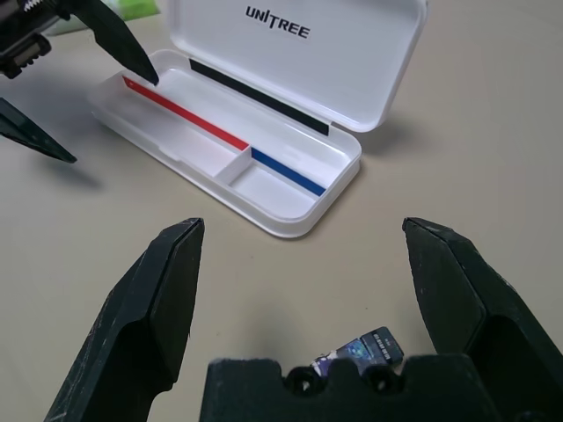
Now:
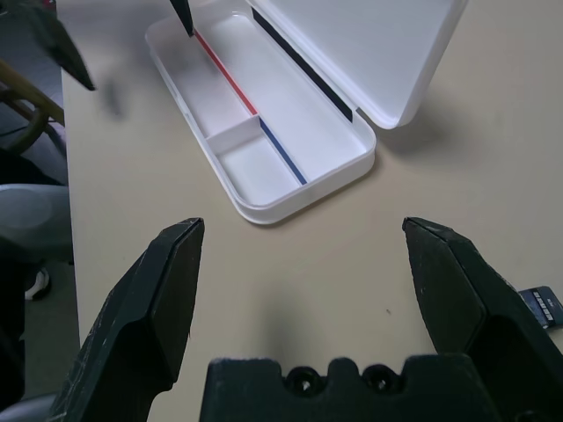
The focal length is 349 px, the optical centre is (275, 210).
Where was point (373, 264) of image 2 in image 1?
[237, 316]
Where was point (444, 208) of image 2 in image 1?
[300, 255]
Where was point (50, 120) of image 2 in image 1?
out of view
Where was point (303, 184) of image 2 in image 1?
hidden
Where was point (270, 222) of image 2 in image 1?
hidden
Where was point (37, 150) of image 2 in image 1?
out of view
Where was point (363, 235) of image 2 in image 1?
[227, 289]
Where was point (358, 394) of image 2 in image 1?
on the gripper
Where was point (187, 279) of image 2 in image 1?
on the gripper
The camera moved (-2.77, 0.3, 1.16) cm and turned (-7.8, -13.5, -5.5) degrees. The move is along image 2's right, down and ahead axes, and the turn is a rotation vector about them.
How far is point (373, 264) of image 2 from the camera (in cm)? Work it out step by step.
Match in image 1: (237, 316)
Lens distortion: small
Corrected for the turn = (237, 316) rotated by (7.8, 13.5, 5.5) degrees = (312, 266)
Shift in x = 312 − 373 = -61 px
Pixels from centre = 312 − 275 = 37 px
Depth = (focal length × move right − pixels from centre × move ahead) / shift = (349 × (-2.77) − 37 × 1.16) / (-61) = (-966.73 − 42.92) / (-61) = -1009.65 / (-61) = 16.6 cm
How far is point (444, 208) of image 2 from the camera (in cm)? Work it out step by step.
Match in image 1: (300, 255)
Lens distortion: small
Corrected for the turn = (300, 255) rotated by (7.8, 13.5, 5.5) degrees = (383, 214)
Shift in x = 383 − 444 = -61 px
Pixels from centre = 383 − 275 = 108 px
Depth = (focal length × move right − pixels from centre × move ahead) / shift = (349 × (-2.77) − 108 × 1.16) / (-61) = (-966.73 − 125.28) / (-61) = -1092.01 / (-61) = 17.9 cm
